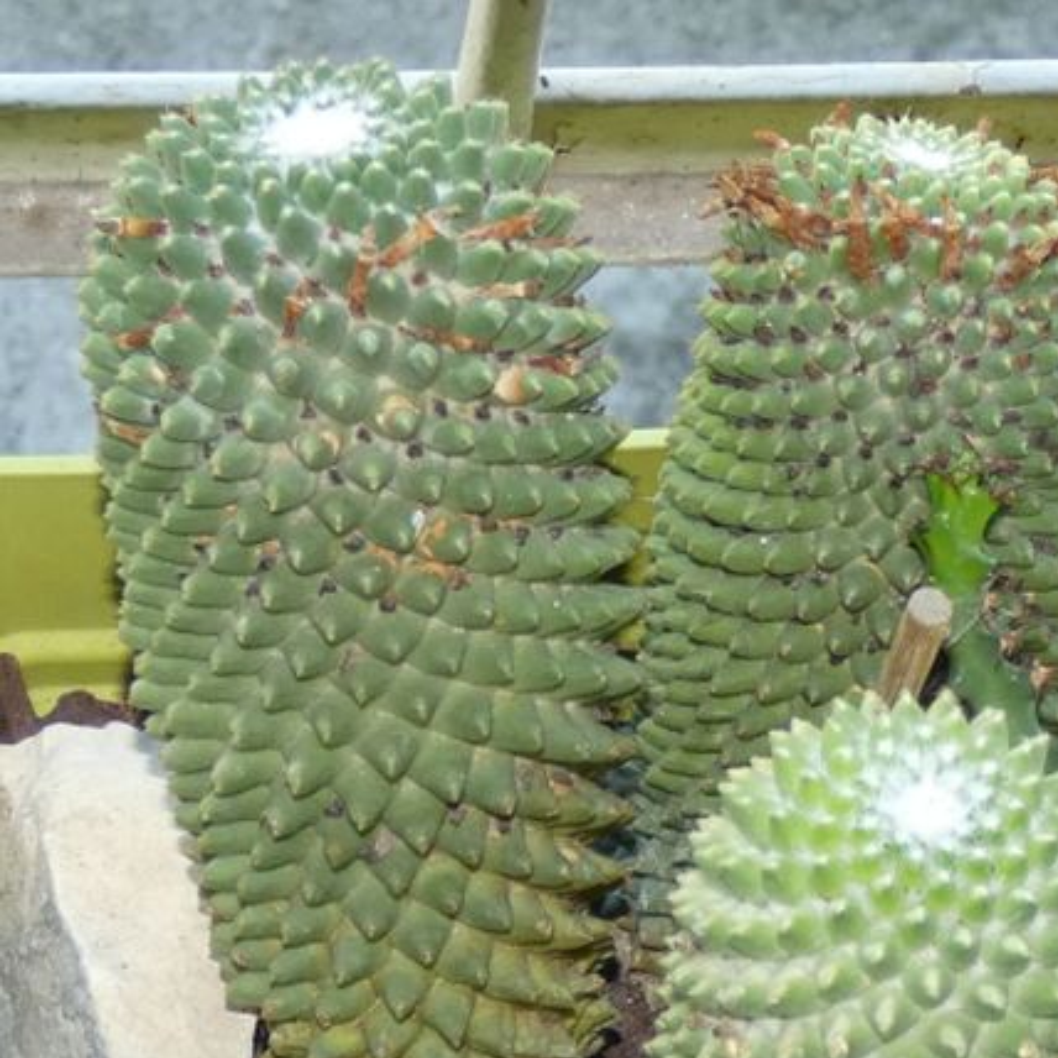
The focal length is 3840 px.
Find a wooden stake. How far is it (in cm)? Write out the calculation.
Pixel: (915, 643)
Opposite edges: (888, 705), (938, 589)
Size in the image = √((938 - 888)² + (705 - 589)²) = 126 px
Actual size ≈ 2.3 cm
Distance = focal length · actual size / size in the image = 3840 · 2.3 / 126 = 70.1 cm
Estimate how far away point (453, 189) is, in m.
0.671
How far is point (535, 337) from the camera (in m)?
0.674
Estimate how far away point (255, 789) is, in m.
0.695
